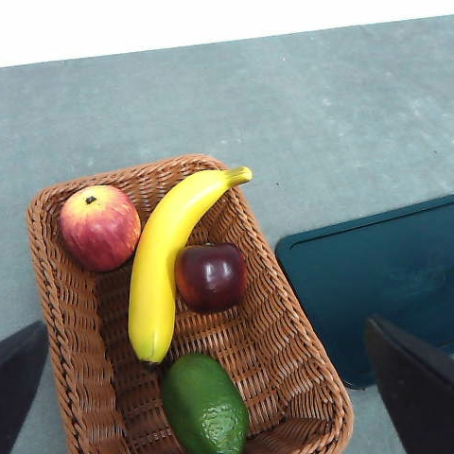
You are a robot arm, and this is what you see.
Input: For this photo, is the avocado at [203, 407] or the red apple at [99, 227] closer to the camera?
Output: avocado
Input: Does a 100 millimeters opening suffice to grasp the red apple at [99, 227] across its width?
Output: yes
Input: For this image, determine the depth of the wicker basket at [48, 284]. In mm, please.
Output: 353
Input: Can I get the width of the dark purple-brown fruit at [211, 276]? In mm, please.
Output: 62
Input: What is the direct line distance between the dark purple-brown fruit at [211, 276] and the dark tray at [400, 274]? In mm, please.
Output: 219
Input: Who's farther from the camera here, the dark tray at [400, 274] or the banana at [168, 251]?
Output: dark tray
